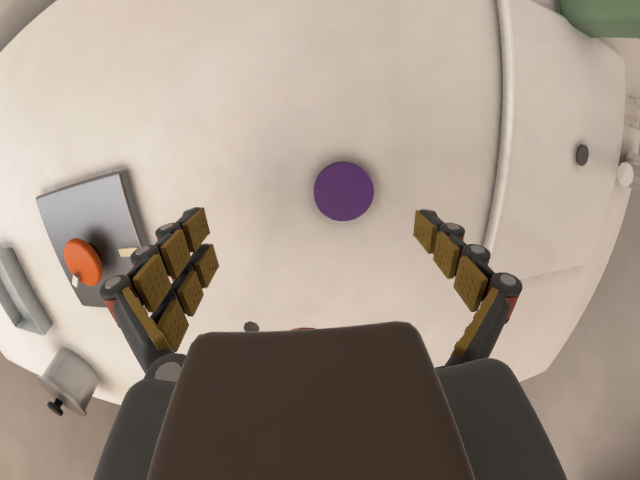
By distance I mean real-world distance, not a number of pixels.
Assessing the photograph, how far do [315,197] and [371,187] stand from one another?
4.5 centimetres

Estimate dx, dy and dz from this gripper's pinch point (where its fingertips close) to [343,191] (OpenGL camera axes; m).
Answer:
(0.023, 0.031, -0.040)

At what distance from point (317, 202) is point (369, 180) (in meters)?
0.045

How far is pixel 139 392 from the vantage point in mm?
42

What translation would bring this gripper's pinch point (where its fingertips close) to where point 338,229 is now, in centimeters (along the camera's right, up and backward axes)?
(2.1, 0.3, -6.6)

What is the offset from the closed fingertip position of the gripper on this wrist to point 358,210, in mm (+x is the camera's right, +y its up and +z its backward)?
(36, 17, -48)

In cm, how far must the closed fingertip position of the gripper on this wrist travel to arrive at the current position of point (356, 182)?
6.3

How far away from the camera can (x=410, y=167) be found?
8.29 inches

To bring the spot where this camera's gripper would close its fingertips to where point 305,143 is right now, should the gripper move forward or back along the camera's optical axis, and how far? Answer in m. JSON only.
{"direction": "forward", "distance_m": 0.031}

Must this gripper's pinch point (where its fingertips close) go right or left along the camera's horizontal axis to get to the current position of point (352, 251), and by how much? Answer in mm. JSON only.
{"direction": "right", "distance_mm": 35}

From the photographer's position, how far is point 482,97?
0.181 meters

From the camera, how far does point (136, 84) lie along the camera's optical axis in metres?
0.163

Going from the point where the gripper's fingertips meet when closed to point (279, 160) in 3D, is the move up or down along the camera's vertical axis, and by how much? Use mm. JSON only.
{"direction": "up", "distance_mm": 56}

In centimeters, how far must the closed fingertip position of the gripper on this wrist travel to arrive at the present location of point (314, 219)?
6.2

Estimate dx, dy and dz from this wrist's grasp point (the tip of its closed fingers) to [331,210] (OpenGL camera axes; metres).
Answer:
(0.014, 0.017, -0.047)

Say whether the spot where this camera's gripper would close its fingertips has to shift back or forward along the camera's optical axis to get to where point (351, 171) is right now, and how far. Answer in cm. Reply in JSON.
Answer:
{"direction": "forward", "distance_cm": 3.2}

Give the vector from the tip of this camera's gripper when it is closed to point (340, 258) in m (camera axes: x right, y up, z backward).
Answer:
(0.024, -0.024, -0.080)

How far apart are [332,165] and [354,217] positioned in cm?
4.7

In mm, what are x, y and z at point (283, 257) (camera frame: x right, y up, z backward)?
(-34, -16, -246)

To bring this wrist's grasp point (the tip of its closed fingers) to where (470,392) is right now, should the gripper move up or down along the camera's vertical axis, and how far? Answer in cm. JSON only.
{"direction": "down", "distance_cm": 3.6}
